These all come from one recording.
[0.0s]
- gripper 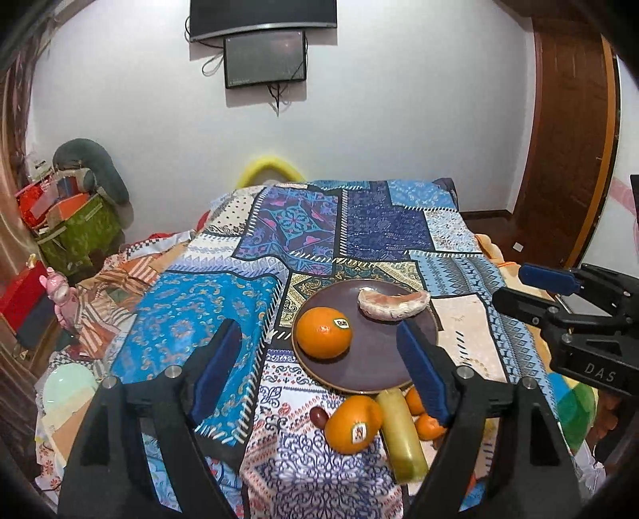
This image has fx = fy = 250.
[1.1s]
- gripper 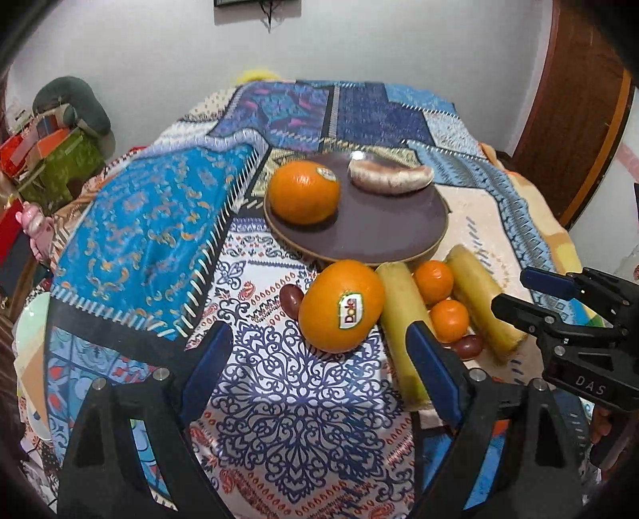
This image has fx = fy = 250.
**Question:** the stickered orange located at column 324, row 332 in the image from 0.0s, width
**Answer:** 6.9 cm

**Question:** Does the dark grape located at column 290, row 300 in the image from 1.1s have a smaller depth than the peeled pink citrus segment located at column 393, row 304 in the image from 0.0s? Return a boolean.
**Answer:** True

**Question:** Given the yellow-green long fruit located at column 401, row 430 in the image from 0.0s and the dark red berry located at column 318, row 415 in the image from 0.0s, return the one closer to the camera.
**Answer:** The yellow-green long fruit

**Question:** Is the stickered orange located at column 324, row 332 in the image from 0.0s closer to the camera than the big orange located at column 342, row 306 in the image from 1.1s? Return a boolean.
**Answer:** False

